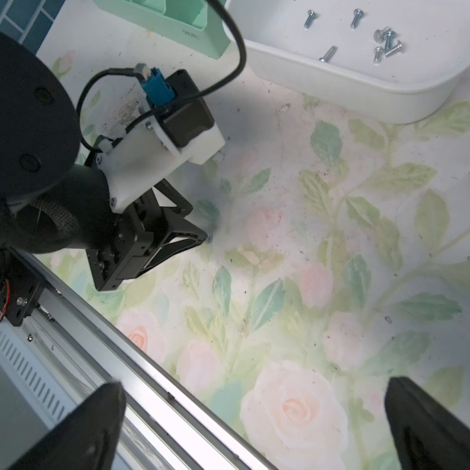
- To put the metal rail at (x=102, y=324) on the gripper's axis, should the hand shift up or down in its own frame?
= down
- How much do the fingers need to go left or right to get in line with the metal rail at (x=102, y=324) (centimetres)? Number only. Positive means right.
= -18.2
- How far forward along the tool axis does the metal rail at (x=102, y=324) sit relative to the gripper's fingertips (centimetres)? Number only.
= 19.7
